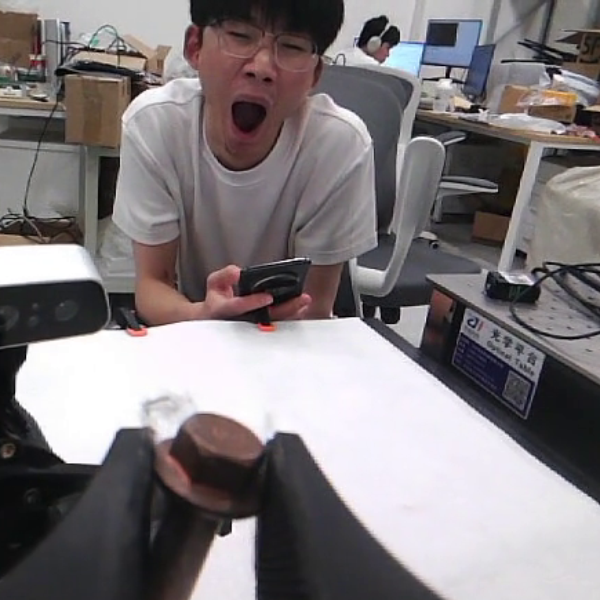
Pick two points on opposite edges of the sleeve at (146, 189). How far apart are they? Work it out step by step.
Actual size ≈ 14.4 cm
Opposite edges: (146, 144), (146, 243)
Apparent size = 243 - 144 = 99 px
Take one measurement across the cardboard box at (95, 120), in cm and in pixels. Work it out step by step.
Actual size ≈ 18.3 cm
Opposite edges: (94, 146), (98, 75)
Apparent size = √((98 - 94)² + (146 - 75)²) = 71 px
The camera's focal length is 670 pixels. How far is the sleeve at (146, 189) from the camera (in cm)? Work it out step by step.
Distance = focal length · actual size / apparent size = 670 · 14.4 / 99 = 97.5 cm
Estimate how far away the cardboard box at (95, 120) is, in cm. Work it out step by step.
Distance = focal length · actual size / apparent size = 670 · 18.3 / 71 = 172.7 cm
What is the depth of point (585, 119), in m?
2.637
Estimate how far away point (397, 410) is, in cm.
57.9
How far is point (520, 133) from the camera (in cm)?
261.0
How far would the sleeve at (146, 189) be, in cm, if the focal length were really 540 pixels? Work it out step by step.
Distance = focal length · actual size / apparent size = 540 · 14.4 / 99 = 78.5 cm
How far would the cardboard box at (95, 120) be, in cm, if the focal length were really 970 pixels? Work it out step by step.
Distance = focal length · actual size / apparent size = 970 · 18.3 / 71 = 250.0 cm
